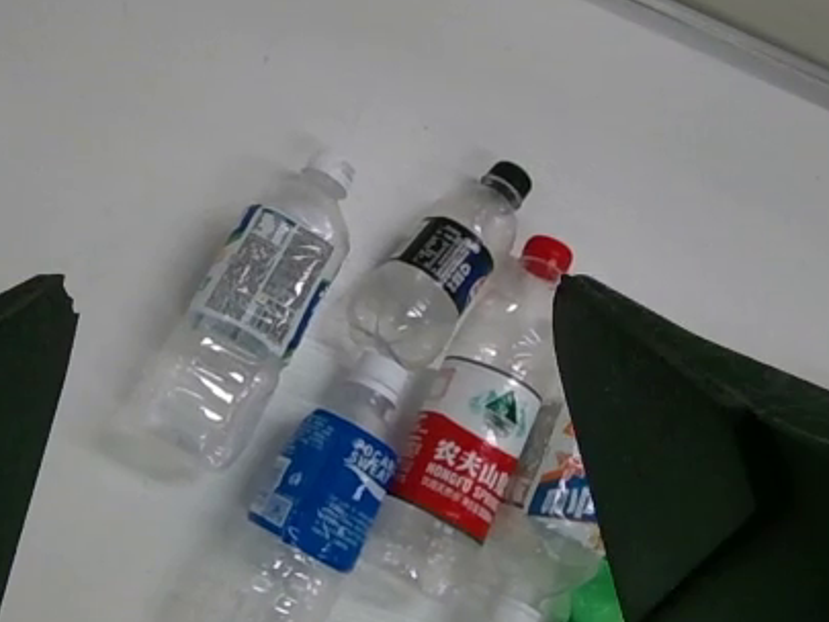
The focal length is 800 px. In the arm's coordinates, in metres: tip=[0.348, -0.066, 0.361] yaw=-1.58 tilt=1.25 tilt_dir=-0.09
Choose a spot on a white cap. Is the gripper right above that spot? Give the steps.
White cap: at (379, 371)
Going straight down, the gripper lands at: (180, 431)
Offset right in the picture ≈ 0.110 m
Offset up in the picture ≈ 0.034 m
Picture right, in the arm's axes = (cos(yaw), sin(yaw)) = (cos(-1.58), sin(-1.58)) = (-0.009, -1.000)
Picture up, in the arm's axes = (-sin(yaw), cos(yaw)) = (1.000, -0.009)
Move = offset right × picture right + offset up × picture up = 0.110 × (-0.009, -1.000) + 0.034 × (1.000, -0.009) = (0.033, -0.110) m
Target = tip + move = (0.348, -0.066) + (0.033, -0.110) = (0.381, -0.176) m
Length of the move = √(0.033² + (-0.110)²) = 0.115 m
Lined up (within 0.02 m)? 0.115 ≥ 0.02, so no
